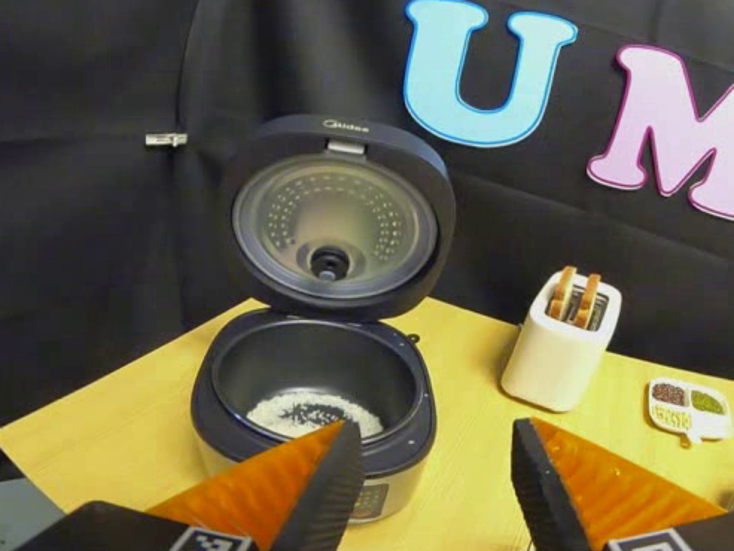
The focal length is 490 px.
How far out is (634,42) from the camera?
2.188 feet

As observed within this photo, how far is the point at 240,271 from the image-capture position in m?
0.507

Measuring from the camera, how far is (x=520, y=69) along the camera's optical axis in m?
0.776

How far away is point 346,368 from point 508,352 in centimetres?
37.1

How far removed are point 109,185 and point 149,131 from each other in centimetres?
16.3

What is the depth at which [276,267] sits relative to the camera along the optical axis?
51.3cm

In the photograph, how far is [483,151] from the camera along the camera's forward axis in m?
0.862

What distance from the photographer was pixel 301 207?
46.1 centimetres

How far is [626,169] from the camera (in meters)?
0.763

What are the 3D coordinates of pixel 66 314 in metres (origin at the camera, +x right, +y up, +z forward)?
(-0.662, -0.122, 0.900)

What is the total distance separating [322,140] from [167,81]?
0.784 metres

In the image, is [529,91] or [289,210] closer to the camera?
[289,210]

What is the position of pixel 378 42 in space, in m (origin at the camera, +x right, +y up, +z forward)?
(0.008, 0.525, 0.864)

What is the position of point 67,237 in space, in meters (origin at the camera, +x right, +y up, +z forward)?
(-0.629, 0.060, 0.859)

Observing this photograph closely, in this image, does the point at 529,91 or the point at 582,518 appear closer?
the point at 582,518

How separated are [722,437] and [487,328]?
483mm

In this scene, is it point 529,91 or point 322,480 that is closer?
point 322,480

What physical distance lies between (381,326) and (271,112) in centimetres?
68.6

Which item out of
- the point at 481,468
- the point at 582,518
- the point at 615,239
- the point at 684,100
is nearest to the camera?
the point at 582,518

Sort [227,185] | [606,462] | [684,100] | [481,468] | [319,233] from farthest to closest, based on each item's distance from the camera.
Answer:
[684,100], [481,468], [319,233], [227,185], [606,462]

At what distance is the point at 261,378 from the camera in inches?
20.53

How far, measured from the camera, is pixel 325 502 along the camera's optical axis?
0.110 m

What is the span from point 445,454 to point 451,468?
0.082 ft
